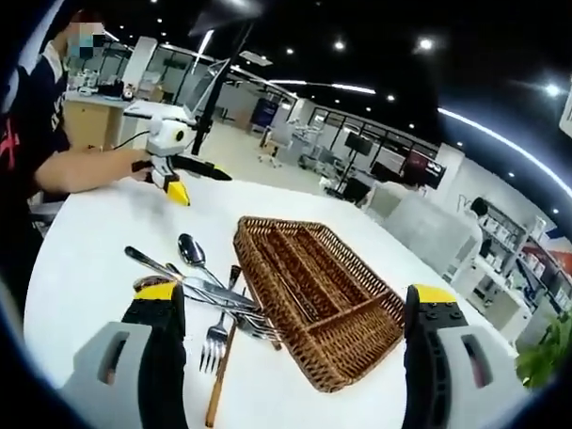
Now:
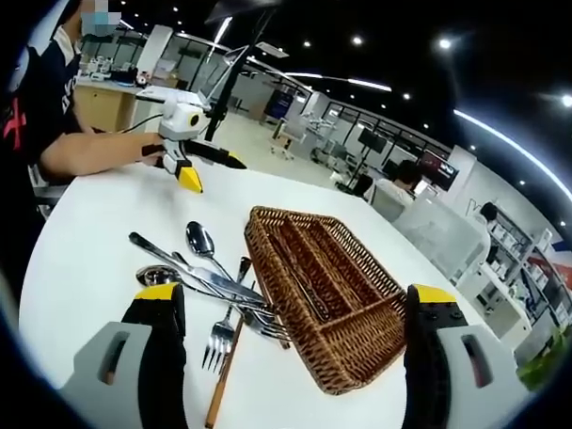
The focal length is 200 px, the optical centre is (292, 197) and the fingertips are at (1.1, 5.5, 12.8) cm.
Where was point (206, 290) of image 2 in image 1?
[199, 297]
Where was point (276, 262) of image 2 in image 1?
[263, 268]
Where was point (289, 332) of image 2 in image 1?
[280, 334]
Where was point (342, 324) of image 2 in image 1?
[332, 324]
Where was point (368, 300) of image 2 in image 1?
[357, 301]
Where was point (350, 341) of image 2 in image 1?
[341, 341]
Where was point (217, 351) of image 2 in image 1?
[213, 353]
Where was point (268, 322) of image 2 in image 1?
[260, 325]
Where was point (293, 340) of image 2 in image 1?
[285, 341]
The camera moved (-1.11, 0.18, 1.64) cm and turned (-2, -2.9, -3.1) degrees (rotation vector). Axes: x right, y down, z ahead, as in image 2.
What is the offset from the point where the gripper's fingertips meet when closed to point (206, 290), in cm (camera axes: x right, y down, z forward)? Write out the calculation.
Match in image 1: (199, 297)
Lens distortion: too large to triangulate
Depth ~ 23.2 cm
Right of the camera ~ -11.8 cm
Down from the camera ~ 12.7 cm
From the fingertips = (right, down, depth) - fingertips = (-11.8, 12.7, 23.2) - (1.1, 5.5, 12.8) = (-12.9, 7.2, 10.4) cm
Between the fingers? no
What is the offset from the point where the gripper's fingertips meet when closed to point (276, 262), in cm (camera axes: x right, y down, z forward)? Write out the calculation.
Match in image 1: (263, 268)
Lens distortion: small
With the camera's turn undone = (263, 268) rotated by (2, 2.9, 3.1) degrees = (270, 258)
Shift in x = 270 - 276 = -6 px, too small to triangulate
Depth ~ 27.9 cm
Right of the camera ~ -2.4 cm
Down from the camera ~ 9.4 cm
From the fingertips = (right, down, depth) - fingertips = (-2.4, 9.4, 27.9) - (1.1, 5.5, 12.8) = (-3.5, 3.9, 15.1) cm
Between the fingers? no
